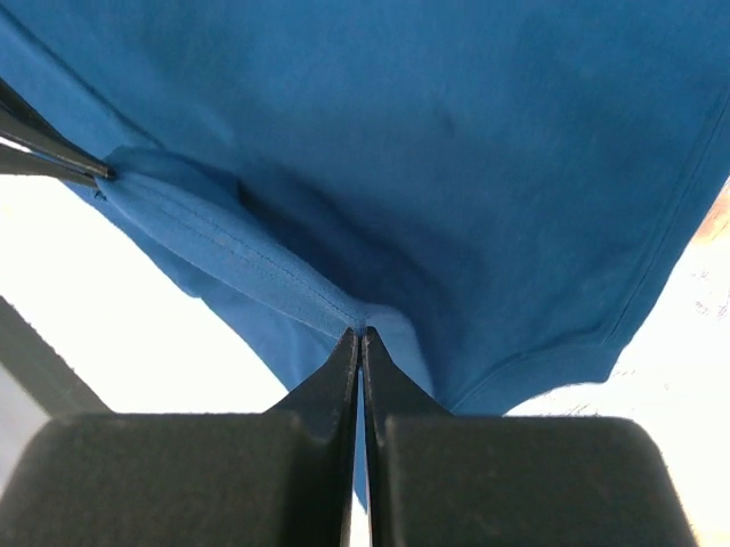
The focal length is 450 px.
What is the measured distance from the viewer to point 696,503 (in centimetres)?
23.4

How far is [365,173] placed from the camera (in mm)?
251

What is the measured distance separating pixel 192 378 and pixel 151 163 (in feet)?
0.714

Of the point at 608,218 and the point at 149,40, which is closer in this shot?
the point at 608,218

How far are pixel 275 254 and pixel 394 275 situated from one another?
0.333 feet

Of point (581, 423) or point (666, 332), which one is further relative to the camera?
point (666, 332)

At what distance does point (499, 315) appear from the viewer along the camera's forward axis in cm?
24.4

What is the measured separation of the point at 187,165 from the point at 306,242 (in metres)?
0.091

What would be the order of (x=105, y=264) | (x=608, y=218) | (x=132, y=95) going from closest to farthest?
(x=608, y=218) < (x=132, y=95) < (x=105, y=264)

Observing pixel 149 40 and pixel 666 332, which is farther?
pixel 149 40

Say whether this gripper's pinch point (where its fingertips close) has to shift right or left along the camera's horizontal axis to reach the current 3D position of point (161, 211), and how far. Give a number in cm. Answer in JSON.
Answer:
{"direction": "left", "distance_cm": 9.1}

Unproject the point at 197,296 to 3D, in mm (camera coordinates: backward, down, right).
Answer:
(-337, 14, -126)

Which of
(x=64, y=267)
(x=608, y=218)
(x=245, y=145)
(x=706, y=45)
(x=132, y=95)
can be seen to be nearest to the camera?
(x=706, y=45)

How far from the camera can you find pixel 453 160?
0.748ft

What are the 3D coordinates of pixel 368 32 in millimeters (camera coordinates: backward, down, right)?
(-226, -125, 2)

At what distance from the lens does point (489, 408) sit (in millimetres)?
266

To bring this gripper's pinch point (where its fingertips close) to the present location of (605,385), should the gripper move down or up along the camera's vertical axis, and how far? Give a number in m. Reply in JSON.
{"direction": "down", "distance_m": 0.037}

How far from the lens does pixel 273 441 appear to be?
0.033 metres

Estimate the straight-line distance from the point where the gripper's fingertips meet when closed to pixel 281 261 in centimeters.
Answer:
4.8

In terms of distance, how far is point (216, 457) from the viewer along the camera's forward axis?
0.032 metres

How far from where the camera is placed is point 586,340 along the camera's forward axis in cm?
22.8

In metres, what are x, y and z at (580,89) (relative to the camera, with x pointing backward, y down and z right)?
(-0.192, -0.082, 0.093)

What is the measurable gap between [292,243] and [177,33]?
0.149 metres

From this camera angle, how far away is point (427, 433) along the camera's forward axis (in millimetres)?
33

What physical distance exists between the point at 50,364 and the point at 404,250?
465 millimetres

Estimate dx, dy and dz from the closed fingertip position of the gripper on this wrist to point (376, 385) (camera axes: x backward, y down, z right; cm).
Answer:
(5.6, 0.3, 0.4)
